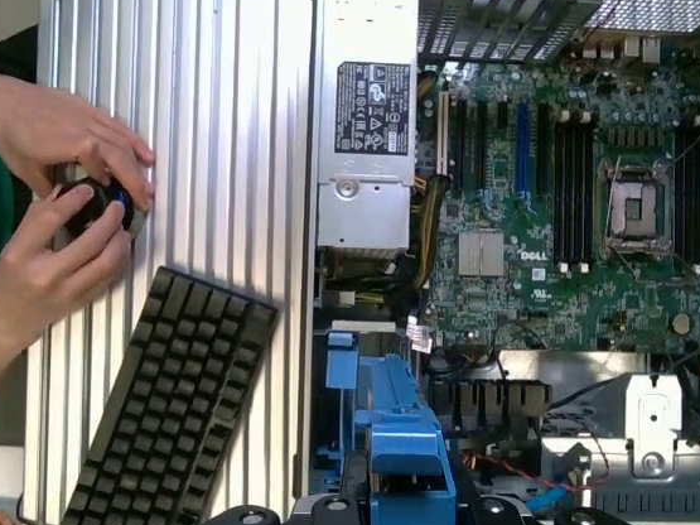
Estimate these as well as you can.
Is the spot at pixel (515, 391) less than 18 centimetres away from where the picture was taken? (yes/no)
no
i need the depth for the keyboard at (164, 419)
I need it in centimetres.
Its depth is about 46.2 centimetres.
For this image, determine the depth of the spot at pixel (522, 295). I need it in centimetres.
The spot at pixel (522, 295) sits about 48.2 centimetres away.
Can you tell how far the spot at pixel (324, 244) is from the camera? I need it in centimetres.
33.7 centimetres, roughly.
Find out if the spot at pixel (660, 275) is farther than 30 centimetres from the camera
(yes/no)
yes
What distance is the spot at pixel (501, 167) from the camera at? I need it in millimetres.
489 millimetres or so.
